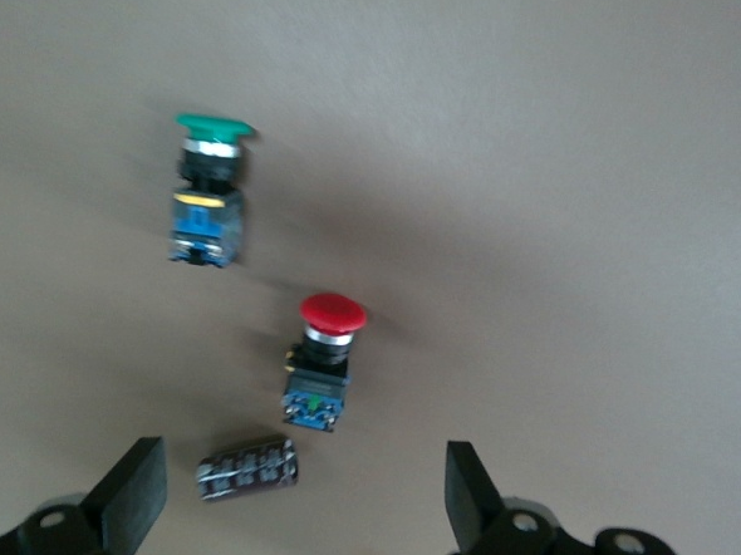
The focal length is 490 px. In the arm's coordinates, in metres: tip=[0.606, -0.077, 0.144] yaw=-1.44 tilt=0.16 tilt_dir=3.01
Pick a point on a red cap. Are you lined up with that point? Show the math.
Red cap: pixel (332, 313)
Where the gripper would land: (328, 329)
Offset right in the picture: about 0.002 m
Offset up in the picture: about 0.007 m
Picture right, in the arm's axes = (cos(yaw), sin(yaw)) = (cos(-1.44), sin(-1.44)) = (0.130, -0.991)
Picture up, in the arm's axes = (-sin(yaw), cos(yaw)) = (0.991, 0.130)
Move = offset right * picture right + offset up * picture up = 0.002 * (0.130, -0.991) + 0.007 * (0.991, 0.130) = (0.007, -0.001) m
New position = tip + move = (0.606, -0.077) + (0.007, -0.001) = (0.613, -0.078) m
Length of the move = sqrt(0.007^2 + (-0.001)^2) = 0.007 m
Lined up (within 0.02 m)? 0.007 < 0.02, so yes
